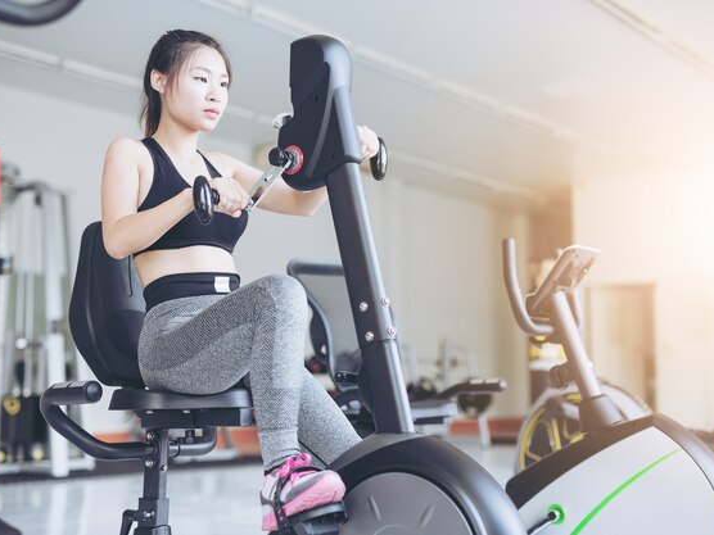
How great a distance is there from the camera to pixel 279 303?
135 centimetres

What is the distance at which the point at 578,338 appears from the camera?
7.77 feet

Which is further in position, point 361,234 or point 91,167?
point 91,167

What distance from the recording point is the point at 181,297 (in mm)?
1553

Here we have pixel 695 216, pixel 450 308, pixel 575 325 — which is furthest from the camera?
pixel 450 308

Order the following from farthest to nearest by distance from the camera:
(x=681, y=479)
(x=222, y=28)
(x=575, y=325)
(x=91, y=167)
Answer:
(x=91, y=167), (x=222, y=28), (x=575, y=325), (x=681, y=479)

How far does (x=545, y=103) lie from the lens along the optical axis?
265 inches

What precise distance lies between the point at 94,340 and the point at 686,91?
581cm

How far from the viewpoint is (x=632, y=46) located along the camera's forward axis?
5.57 meters

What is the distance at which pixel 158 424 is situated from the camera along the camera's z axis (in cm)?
156

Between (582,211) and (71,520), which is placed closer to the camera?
(71,520)

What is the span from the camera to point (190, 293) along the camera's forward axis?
156 centimetres

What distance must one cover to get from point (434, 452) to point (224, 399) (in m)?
0.42

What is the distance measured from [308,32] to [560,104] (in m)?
2.44

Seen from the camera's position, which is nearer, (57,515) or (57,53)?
(57,515)

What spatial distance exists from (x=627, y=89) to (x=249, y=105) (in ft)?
9.77

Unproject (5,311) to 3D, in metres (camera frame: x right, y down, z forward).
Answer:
(-2.47, 0.31, 5.83)

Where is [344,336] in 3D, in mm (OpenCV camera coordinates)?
(-46, 263, 3124)

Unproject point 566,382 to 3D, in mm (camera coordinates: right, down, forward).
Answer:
(609, 335, 2382)

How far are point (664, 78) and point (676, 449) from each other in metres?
4.75

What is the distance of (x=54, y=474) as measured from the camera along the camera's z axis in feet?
16.2

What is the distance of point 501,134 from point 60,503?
526 cm

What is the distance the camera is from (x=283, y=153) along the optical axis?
1.40 metres
